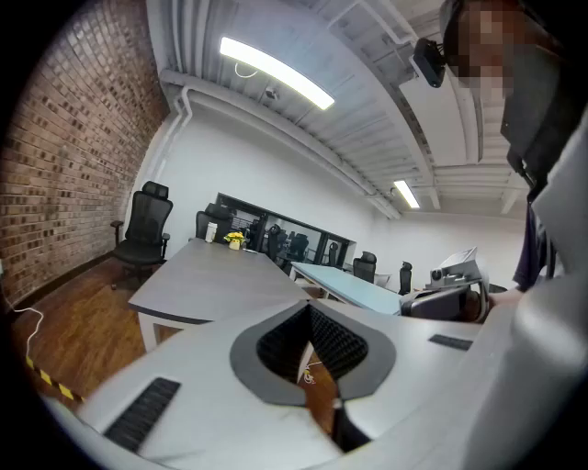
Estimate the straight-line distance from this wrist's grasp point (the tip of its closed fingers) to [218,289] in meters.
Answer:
0.588

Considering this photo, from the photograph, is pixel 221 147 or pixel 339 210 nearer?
pixel 221 147

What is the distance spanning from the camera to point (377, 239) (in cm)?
385.7

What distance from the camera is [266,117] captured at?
1.431m

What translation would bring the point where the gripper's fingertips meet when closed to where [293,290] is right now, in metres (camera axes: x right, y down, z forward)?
(-0.076, 0.318, 0.687)

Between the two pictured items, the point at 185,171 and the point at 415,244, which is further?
the point at 415,244

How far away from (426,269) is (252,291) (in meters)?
3.695

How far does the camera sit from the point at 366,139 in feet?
6.465

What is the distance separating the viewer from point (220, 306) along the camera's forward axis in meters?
0.411

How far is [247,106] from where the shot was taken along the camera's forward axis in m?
1.275

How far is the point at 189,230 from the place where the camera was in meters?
1.694

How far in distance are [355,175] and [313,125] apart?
114.6 cm

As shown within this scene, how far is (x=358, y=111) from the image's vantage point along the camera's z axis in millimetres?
1483

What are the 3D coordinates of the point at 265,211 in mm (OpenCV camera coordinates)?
(-745, -342, 2527)

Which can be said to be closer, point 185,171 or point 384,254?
point 185,171

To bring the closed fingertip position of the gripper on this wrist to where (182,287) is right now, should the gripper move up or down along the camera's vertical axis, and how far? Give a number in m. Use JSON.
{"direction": "down", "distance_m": 0.171}

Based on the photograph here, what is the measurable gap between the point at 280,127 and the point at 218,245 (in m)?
1.639

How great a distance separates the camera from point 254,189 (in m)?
2.155

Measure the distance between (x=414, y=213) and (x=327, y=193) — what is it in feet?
8.142

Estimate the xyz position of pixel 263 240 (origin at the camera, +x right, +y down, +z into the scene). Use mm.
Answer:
(-802, 219, 2601)

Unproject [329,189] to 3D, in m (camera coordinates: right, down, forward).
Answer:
(0.546, -0.893, 2.974)

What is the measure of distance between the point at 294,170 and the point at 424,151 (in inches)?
85.67

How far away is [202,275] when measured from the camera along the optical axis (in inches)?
22.29

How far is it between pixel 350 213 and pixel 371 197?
0.751 m

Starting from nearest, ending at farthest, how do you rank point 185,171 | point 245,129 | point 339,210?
point 185,171 < point 245,129 < point 339,210

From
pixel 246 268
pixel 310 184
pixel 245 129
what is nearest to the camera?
pixel 246 268

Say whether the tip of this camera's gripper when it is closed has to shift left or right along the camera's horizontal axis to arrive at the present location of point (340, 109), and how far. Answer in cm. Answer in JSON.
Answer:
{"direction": "right", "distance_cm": 49.5}
